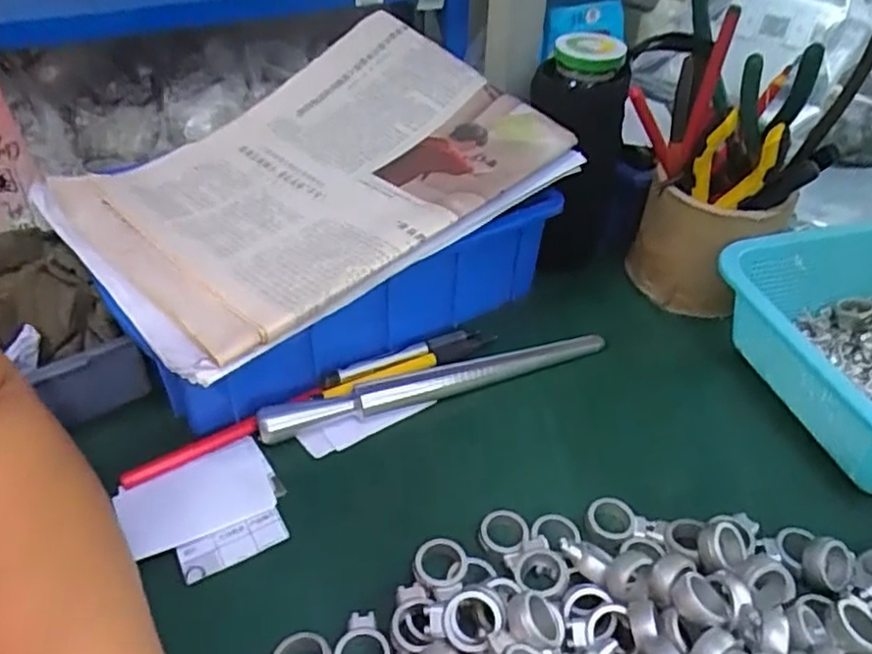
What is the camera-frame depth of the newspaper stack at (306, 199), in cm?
43.6
